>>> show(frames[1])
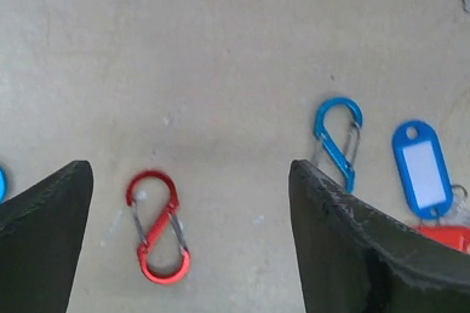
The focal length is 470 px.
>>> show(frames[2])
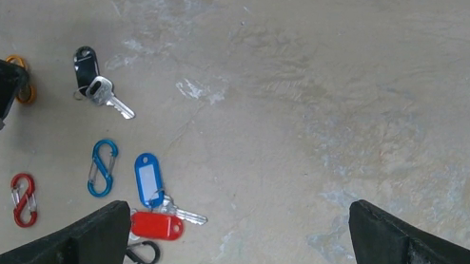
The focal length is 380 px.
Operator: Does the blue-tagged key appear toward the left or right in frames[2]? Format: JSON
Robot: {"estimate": "left"}
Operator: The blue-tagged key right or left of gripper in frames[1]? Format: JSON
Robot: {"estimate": "right"}
